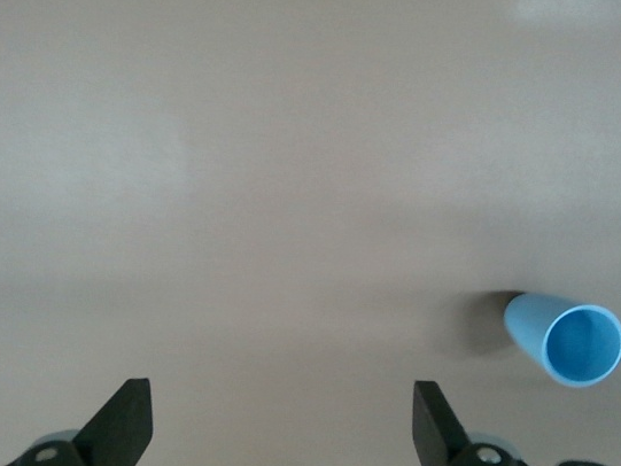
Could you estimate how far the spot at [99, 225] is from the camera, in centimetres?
48.2
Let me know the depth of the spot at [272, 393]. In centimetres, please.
50.9
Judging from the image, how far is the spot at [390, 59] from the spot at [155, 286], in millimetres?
356
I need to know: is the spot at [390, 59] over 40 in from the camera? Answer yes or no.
no
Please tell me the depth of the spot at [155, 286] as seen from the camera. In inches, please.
19.3
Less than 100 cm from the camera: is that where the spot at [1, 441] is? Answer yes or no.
yes
